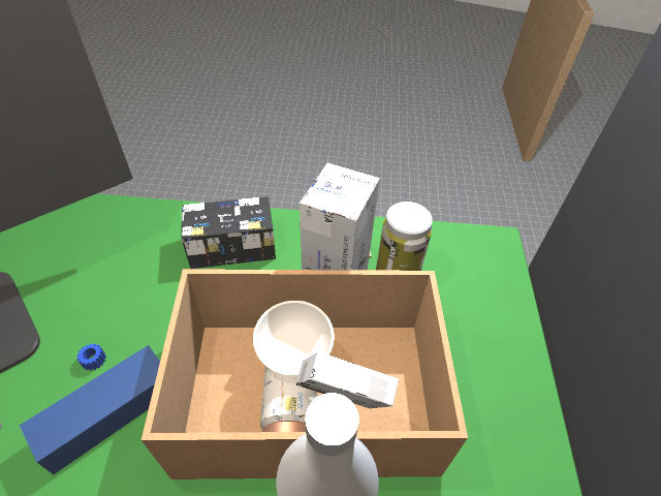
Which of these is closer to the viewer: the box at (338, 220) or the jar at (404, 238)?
The box is in front.
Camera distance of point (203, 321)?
Around 0.635 m.
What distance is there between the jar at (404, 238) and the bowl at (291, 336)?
Around 0.188 m, point to point.
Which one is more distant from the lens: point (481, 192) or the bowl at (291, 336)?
Point (481, 192) is further.
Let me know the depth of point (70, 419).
Roughly 0.518 m from the viewpoint.
